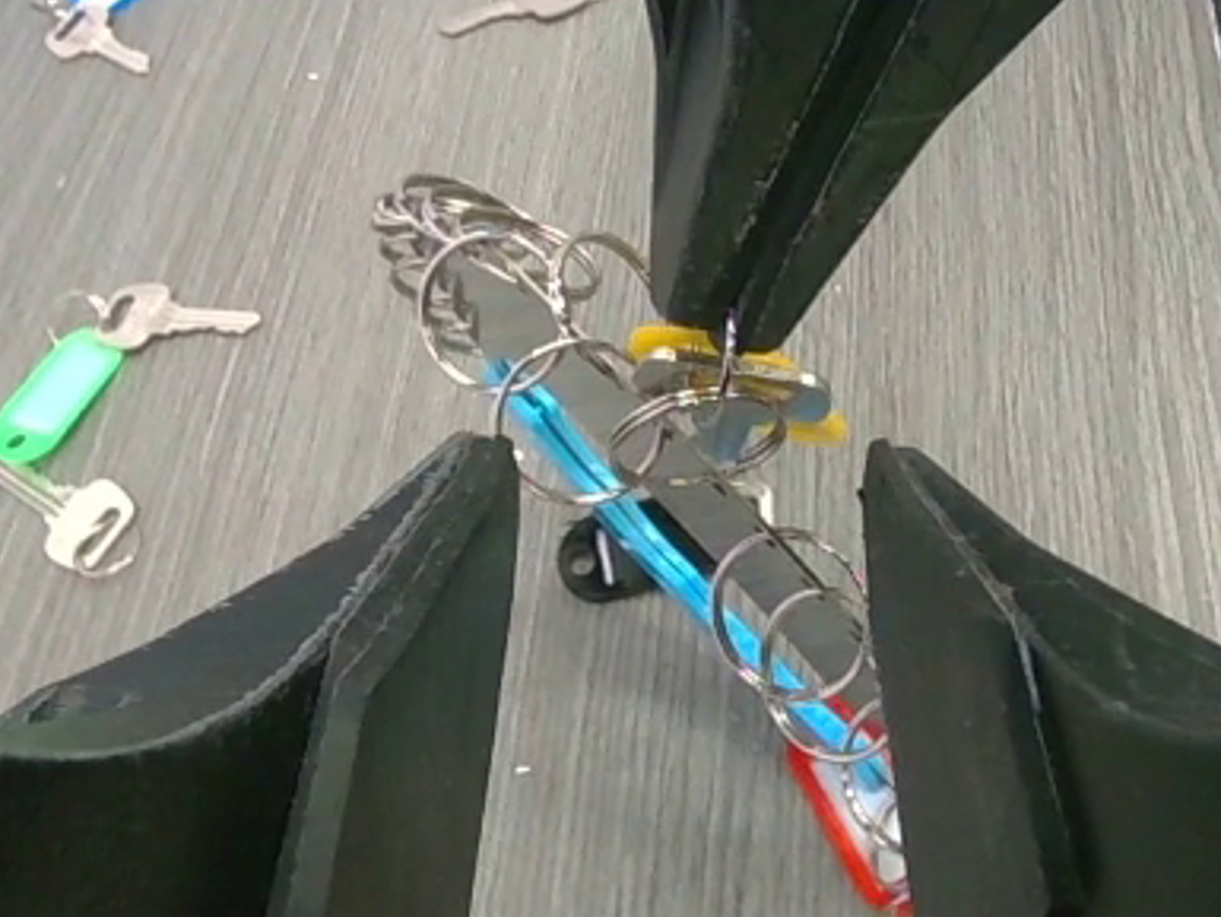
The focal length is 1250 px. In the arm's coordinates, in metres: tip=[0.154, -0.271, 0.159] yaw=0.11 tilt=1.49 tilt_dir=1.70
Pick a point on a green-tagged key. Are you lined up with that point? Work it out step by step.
Green-tagged key: pixel (74, 372)
Going straight down, the gripper lands at: (688, 467)
Error right in the image ≈ -0.215 m
Error up in the image ≈ 0.124 m
Image right, in the arm's axes = (cos(yaw), sin(yaw)) = (cos(0.11), sin(0.11)) = (0.994, 0.110)
Image up, in the arm's axes = (-sin(yaw), cos(yaw)) = (-0.110, 0.994)
Move = error right · image right + error up · image up = -0.215 · (0.994, 0.110) + 0.124 · (-0.110, 0.994) = (-0.227, 0.100) m
Target = tip + move = (0.154, -0.271) + (-0.227, 0.100) = (-0.073, -0.171) m
Distance to move = √((-0.227)² + 0.100²) = 0.248 m
Lined up (within 0.02 m)? 0.248 ≥ 0.02, so no
